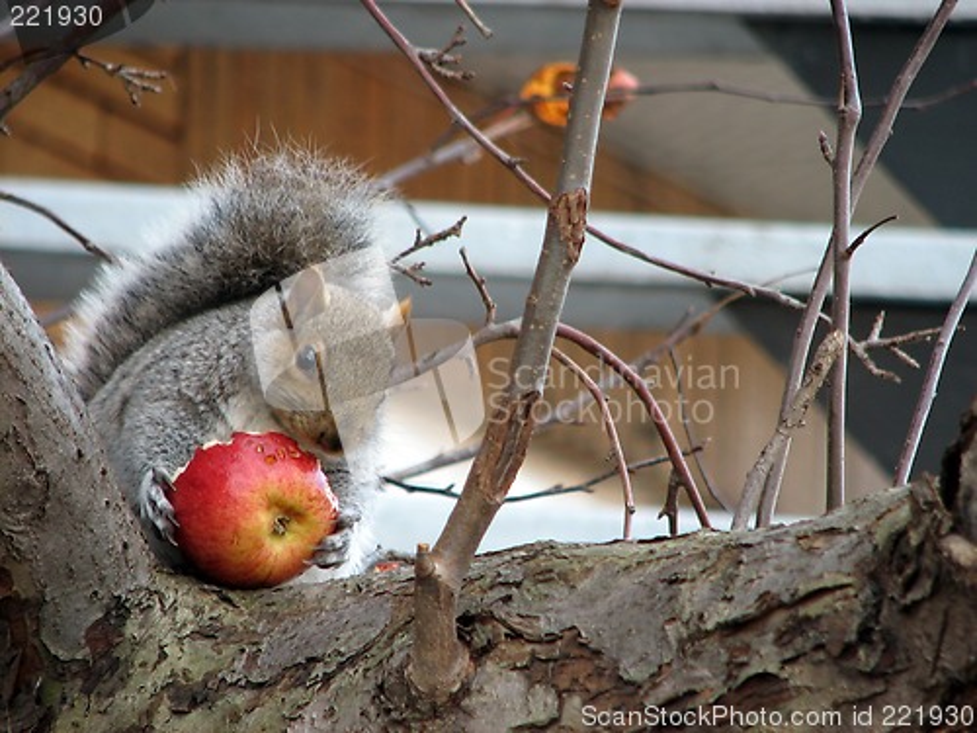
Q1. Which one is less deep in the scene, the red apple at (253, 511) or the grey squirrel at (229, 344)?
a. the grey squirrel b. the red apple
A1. b

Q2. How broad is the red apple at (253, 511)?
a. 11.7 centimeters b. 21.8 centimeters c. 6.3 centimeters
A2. c

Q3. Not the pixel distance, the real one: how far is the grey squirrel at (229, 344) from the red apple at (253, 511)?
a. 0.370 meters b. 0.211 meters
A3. b

